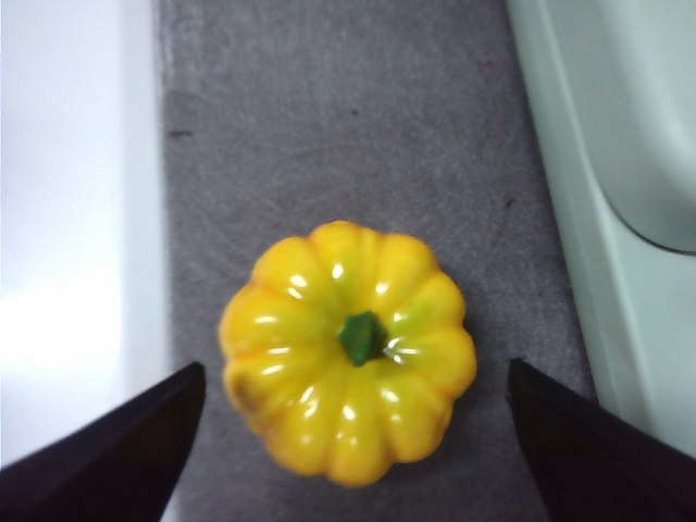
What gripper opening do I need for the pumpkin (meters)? 0.075
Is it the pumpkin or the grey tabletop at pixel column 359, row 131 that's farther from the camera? grey tabletop
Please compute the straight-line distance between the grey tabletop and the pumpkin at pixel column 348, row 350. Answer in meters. 0.110
